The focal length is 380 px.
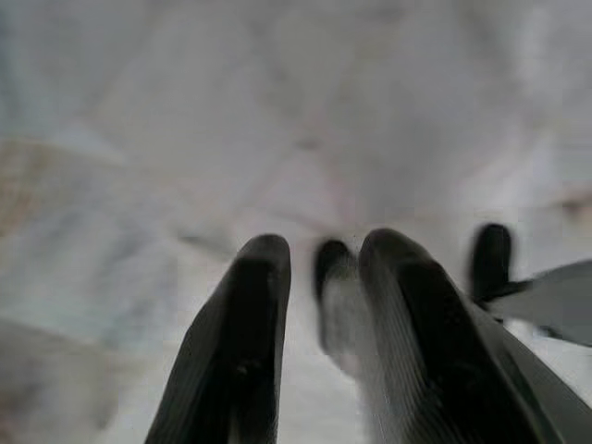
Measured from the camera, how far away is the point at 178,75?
2.463 feet

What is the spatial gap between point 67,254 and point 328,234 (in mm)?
520

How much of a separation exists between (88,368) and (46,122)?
511 mm

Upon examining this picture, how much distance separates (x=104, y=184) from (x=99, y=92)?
7.70 inches

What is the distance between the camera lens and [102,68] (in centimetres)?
77.0

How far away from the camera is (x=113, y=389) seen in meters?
0.761

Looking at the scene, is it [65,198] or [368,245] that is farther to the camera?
[65,198]

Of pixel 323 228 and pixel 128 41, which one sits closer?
pixel 323 228

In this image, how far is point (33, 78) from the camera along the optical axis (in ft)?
2.548

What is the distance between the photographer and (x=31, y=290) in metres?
0.759

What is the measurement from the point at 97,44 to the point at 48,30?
4.31 inches

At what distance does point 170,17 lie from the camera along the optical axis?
2.492 feet

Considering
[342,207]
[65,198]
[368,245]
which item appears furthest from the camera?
[65,198]

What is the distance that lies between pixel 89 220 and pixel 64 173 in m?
0.116

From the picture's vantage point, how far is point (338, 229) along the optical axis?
653mm

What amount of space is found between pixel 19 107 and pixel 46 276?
1.157ft

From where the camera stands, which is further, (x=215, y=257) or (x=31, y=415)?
(x=31, y=415)

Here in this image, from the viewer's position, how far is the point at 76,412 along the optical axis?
2.564 feet

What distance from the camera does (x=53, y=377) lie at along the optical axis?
0.777 m

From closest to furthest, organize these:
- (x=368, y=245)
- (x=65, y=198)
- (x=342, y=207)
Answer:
(x=368, y=245) < (x=342, y=207) < (x=65, y=198)

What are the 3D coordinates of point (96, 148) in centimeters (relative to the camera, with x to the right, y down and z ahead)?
(-40.7, -14.7, 75.7)

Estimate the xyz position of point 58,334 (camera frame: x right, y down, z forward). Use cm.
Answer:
(-48.8, 23.0, 76.3)

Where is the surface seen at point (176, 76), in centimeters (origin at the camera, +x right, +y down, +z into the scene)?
(-24.4, -29.0, 75.1)
